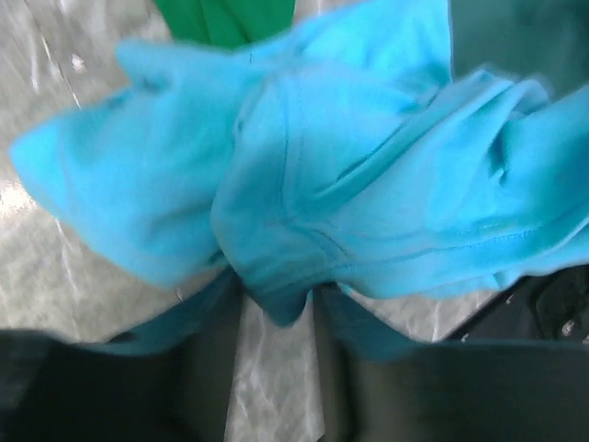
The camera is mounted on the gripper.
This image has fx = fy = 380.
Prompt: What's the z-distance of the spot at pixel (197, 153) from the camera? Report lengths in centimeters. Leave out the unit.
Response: 13.5

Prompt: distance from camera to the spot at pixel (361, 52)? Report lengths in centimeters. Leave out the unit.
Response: 23.7

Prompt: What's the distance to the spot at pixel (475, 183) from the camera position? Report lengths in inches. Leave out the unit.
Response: 5.3

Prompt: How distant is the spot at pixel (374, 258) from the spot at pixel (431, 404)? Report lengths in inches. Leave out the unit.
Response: 3.9

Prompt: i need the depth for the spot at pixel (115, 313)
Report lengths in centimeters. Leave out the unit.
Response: 19.2

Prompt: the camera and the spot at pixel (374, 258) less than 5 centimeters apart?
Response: nope

